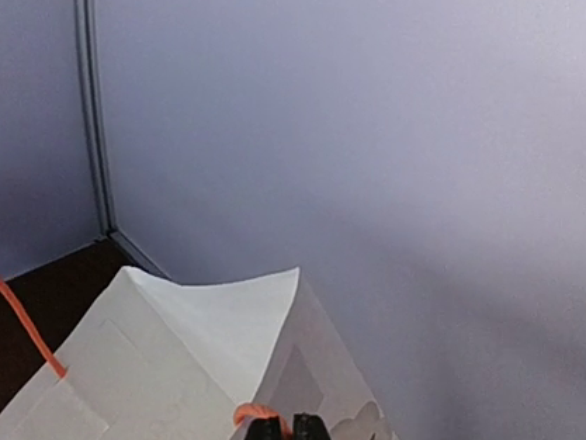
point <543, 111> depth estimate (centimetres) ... 33
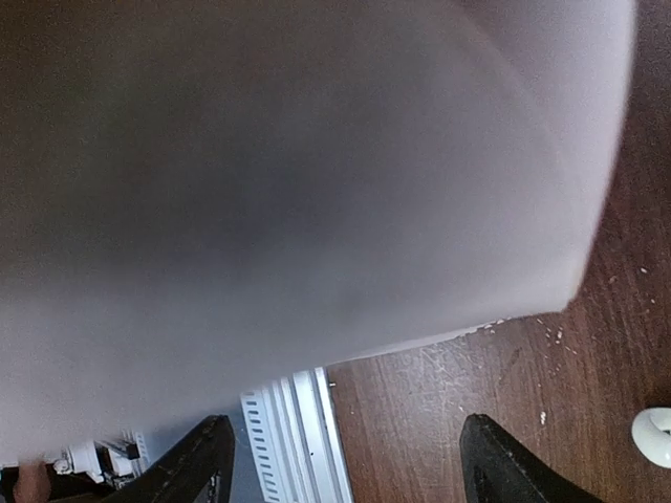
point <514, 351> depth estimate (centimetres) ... 23
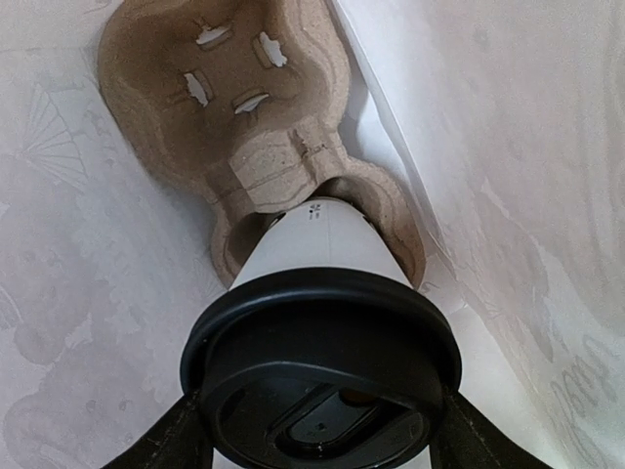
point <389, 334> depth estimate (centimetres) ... 7
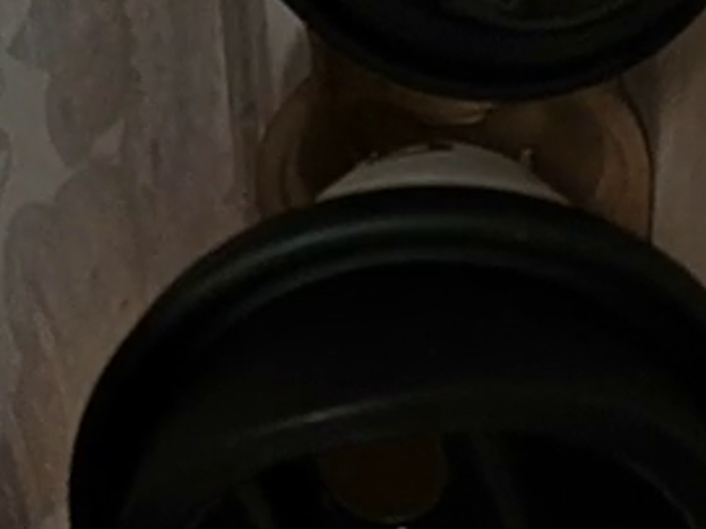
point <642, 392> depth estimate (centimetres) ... 7
